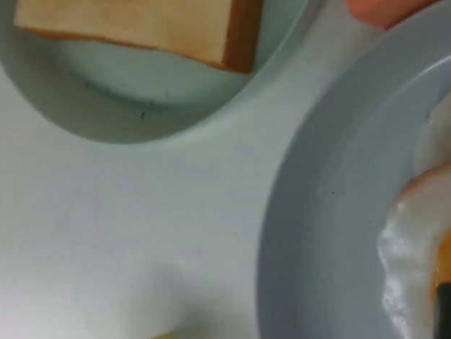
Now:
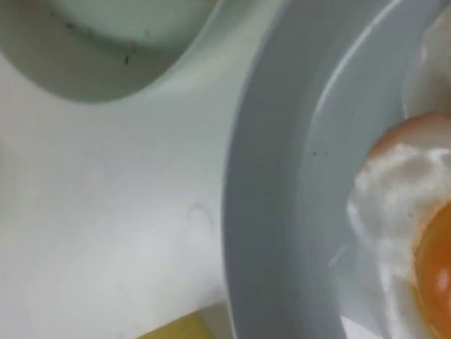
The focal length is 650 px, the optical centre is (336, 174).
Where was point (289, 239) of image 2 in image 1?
[283, 259]
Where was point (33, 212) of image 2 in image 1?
out of view
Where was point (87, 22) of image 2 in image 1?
[106, 83]
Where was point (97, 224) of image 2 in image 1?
[75, 257]
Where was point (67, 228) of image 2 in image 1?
[39, 262]
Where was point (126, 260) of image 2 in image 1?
[102, 290]
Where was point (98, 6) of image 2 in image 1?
[120, 71]
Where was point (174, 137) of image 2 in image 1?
[176, 181]
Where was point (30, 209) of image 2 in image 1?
out of view
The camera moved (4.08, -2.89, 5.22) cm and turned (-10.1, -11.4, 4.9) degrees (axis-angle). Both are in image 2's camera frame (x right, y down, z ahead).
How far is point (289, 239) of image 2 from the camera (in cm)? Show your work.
Match in image 1: (283, 259)
Lens distortion: small
Corrected for the turn = (283, 259) rotated by (10.1, 11.4, -4.9) degrees = (415, 142)
Disparity in x = 415 − 289 = 126 px
Pixels from centre = 415 − 336 = 79 px
Depth = (focal length × move right − pixels from centre × move ahead) / disparity = (650 × 4.08 − 79 × 5.22) / 126 = (2652 − 412.38) / 126 = 2239.62 / 126 = 17.8 cm
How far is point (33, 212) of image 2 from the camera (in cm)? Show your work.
Match in image 1: out of view, so can't triangulate
Estimated depth ≈ 29.8 cm
